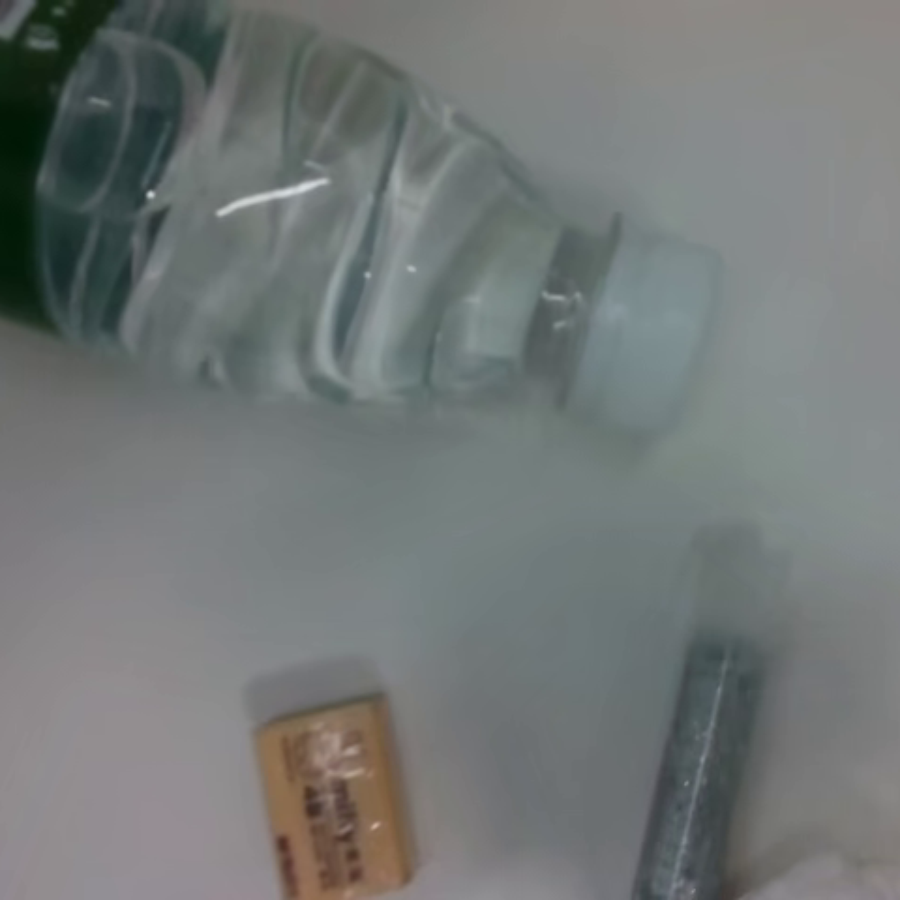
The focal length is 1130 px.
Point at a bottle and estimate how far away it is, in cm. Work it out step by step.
Position in the image: (220, 195)
Edges: (285, 394), (367, 51)
Size in pixels = sqrt((367 - 285)^2 + (394 - 51)^2) = 353 px
Real size ≈ 5.5 cm
Distance from the camera = focal length * real size / size in pixels = 1130 * 5.5 / 353 = 17.6 cm
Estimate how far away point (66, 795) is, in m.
0.21
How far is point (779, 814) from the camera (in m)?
0.21
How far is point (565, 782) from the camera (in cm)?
20.8
